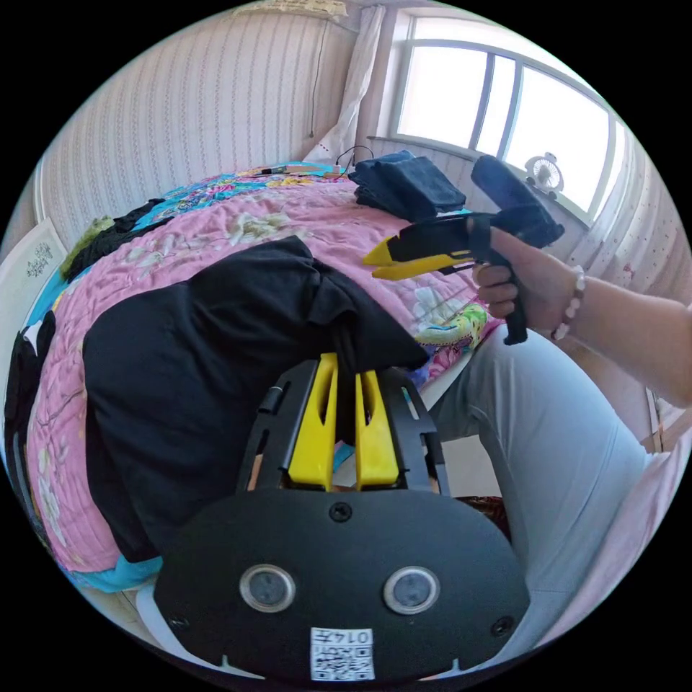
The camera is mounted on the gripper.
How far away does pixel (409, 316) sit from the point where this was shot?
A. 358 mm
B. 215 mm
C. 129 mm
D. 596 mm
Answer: A.
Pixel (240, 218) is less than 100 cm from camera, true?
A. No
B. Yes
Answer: B.
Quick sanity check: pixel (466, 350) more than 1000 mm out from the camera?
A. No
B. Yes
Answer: A.
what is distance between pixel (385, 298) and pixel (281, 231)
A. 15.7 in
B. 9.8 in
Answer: A.
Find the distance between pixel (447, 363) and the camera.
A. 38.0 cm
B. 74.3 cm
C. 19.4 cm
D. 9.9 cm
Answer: A.
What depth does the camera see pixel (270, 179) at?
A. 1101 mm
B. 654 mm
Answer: A.
